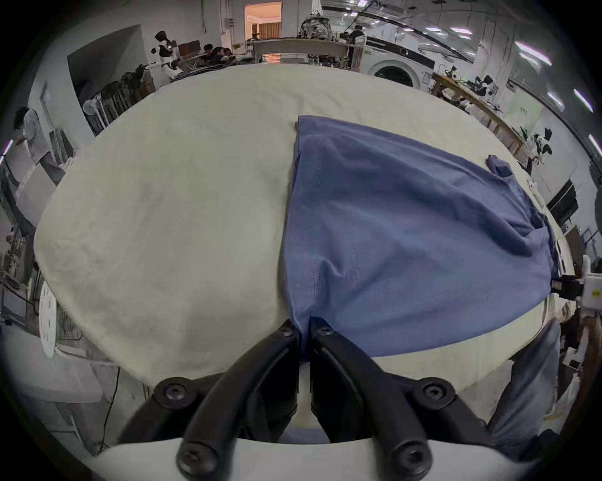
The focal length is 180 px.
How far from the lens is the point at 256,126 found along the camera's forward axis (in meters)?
0.207

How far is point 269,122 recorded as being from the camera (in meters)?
0.208
